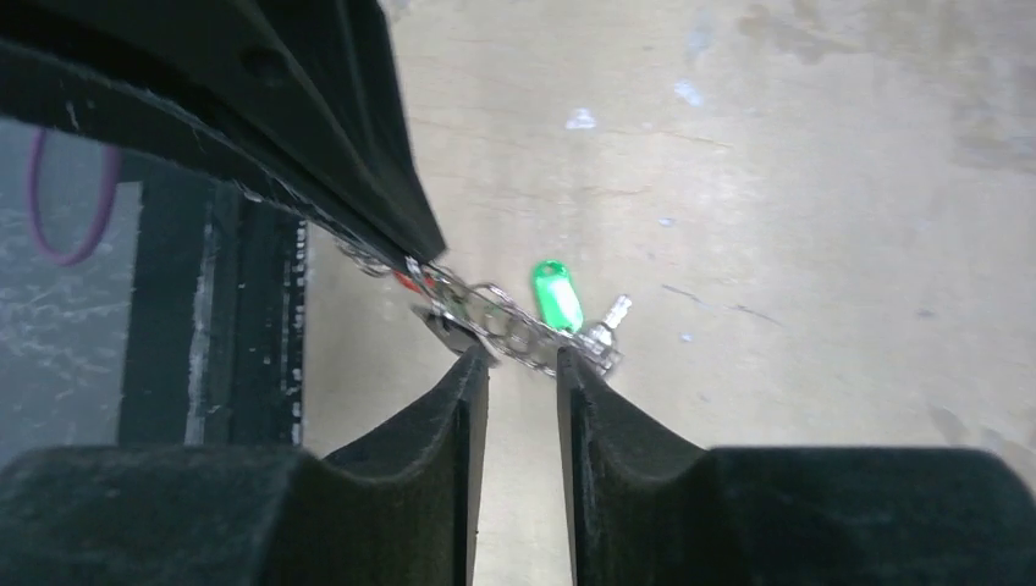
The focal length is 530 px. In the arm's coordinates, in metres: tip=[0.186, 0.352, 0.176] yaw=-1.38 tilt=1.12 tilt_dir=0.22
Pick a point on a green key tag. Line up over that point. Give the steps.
Green key tag: at (551, 281)
Where the gripper would land: (546, 389)
Error right in the image ≈ 0.004 m
Error up in the image ≈ 0.062 m
Image right, in the arm's axes = (cos(yaw), sin(yaw)) = (cos(-1.38), sin(-1.38)) = (0.190, -0.982)
Image up, in the arm's axes = (-sin(yaw), cos(yaw)) = (0.982, 0.190)
Move = error right × image right + error up × image up = 0.004 × (0.190, -0.982) + 0.062 × (0.982, 0.190) = (0.062, 0.008) m
Goal = tip + move = (0.186, 0.352) + (0.062, 0.008) = (0.248, 0.360) m
Distance to move = √(0.062² + 0.008²) = 0.063 m
Lined up before the move (within 0.02 m)? 0.063 ≥ 0.02, so no
